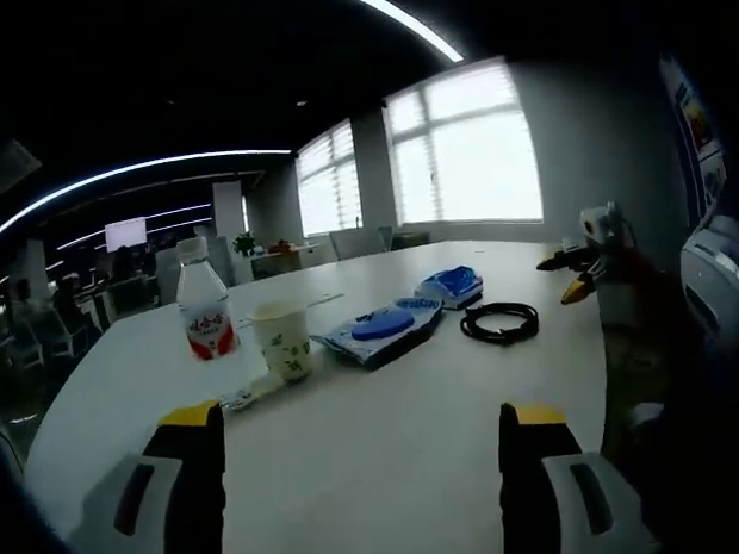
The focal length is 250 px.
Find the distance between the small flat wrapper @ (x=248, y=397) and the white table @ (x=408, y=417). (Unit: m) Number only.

0.17

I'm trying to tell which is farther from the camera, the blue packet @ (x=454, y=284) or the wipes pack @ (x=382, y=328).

blue packet

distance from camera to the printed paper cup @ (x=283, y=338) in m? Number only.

0.25

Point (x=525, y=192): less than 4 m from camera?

yes

